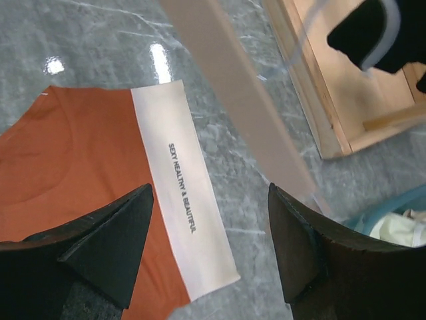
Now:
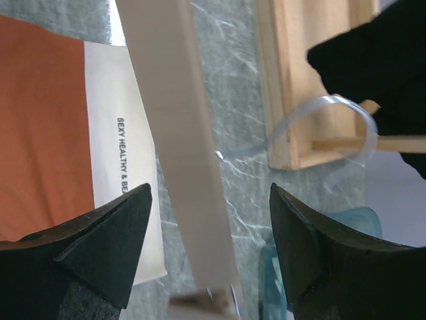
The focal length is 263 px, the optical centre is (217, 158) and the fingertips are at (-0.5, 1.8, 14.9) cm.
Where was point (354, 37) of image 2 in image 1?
[367, 8]
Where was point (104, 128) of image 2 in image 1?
[159, 155]
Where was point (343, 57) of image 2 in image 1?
[363, 30]
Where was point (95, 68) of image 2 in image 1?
[143, 107]
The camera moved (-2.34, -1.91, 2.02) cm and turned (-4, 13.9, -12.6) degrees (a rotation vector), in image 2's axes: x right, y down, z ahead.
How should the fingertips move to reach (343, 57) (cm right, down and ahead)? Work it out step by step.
Match in image 1: (363, 30)
Lens distortion: small
With the camera's turn undone = (363, 30) rotated by (4, -13.9, 12.6) degrees = (315, 48)
Shift in x = 315 - 343 = -28 px
Pixels from centre = 315 - 217 = 98 px
Depth = (focal length · move right - pixels from centre · move ahead) / shift = (263 · (-2.34) - 98 · 2.02) / (-28) = (-615.42 - 197.96) / (-28) = -813.38 / (-28) = 29.0 cm
Right of the camera ≈ 14.1 cm
Down from the camera ≈ -11.3 cm
From the fingertips = (right, down, depth) - fingertips = (14.1, -11.3, 29.0) - (-0.5, 1.8, 14.9) = (14.6, -13.1, 14.1) cm
Is that point where the fingertips would close? no
